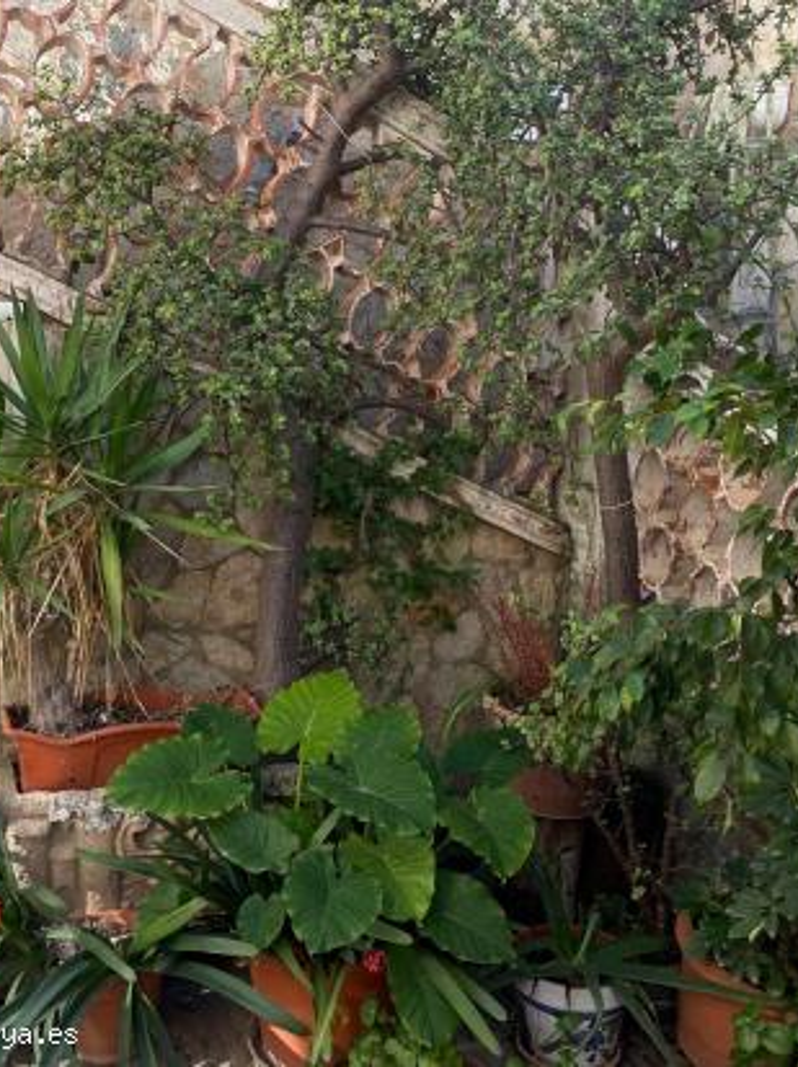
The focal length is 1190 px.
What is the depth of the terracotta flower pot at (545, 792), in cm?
353.5
